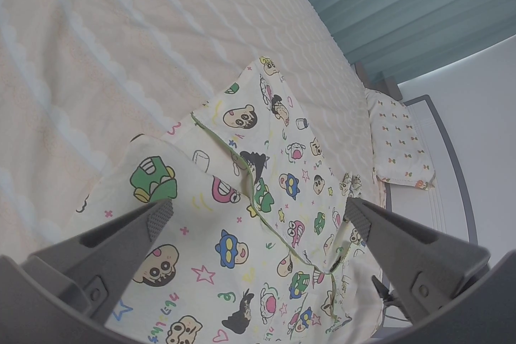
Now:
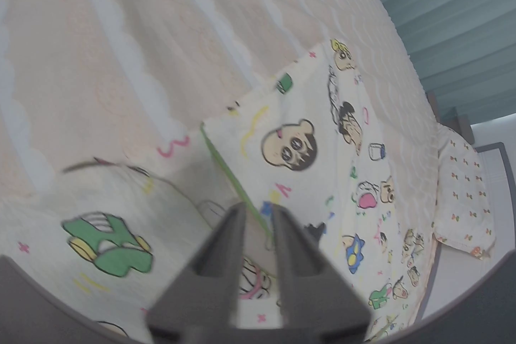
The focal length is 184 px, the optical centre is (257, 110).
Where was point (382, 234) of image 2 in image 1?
[317, 175]
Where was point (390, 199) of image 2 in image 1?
[319, 153]
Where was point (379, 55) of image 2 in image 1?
[300, 51]
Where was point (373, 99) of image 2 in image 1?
[295, 89]
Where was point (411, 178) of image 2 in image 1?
[338, 137]
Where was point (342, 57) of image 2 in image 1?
[269, 67]
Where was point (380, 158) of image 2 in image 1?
[304, 127]
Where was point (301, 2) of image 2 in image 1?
[236, 34]
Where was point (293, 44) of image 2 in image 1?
[235, 71]
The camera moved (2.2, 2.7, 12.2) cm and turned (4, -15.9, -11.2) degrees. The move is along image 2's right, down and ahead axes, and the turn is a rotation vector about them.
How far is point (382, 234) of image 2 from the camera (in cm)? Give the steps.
Match in image 1: (317, 175)
Lens distortion: too large to triangulate
Depth ~ 19.8 cm
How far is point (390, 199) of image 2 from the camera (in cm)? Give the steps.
Match in image 1: (319, 153)
Lens distortion: too large to triangulate
Depth ~ 21.4 cm
